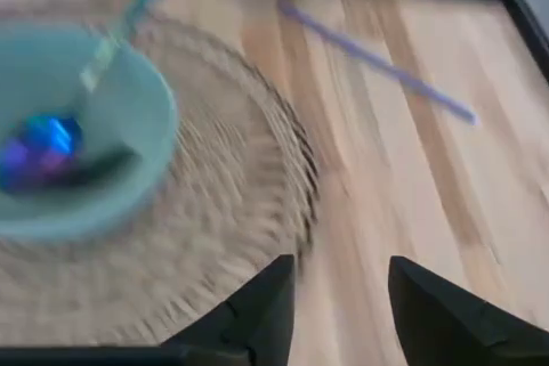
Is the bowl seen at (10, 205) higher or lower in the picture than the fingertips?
higher
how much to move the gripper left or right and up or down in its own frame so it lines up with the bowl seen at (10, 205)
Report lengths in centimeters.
left by 20.7; down by 2.8
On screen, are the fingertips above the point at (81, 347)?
yes
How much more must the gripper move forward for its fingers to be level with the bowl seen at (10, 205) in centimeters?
13.0
